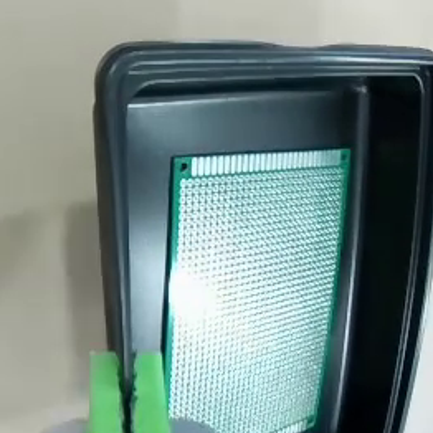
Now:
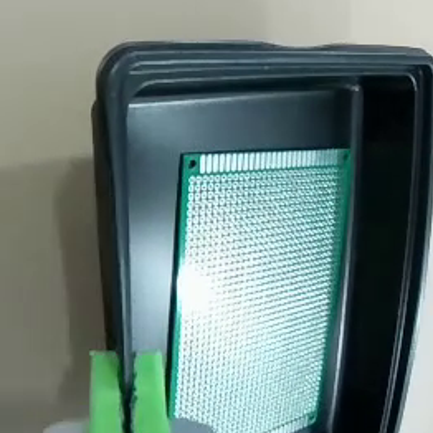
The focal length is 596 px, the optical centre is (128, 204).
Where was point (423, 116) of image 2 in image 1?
on the gripper
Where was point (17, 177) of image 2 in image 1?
out of view
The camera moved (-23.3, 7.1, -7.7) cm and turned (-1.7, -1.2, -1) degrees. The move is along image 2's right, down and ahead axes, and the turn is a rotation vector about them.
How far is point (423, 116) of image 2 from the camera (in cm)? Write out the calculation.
Same point in image 1: it moves with the camera, so can't triangulate
Estimated depth ≈ 16.6 cm
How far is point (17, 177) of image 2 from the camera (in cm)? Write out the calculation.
Same point in image 1: out of view, so can't triangulate
Estimated depth ≈ 18.8 cm
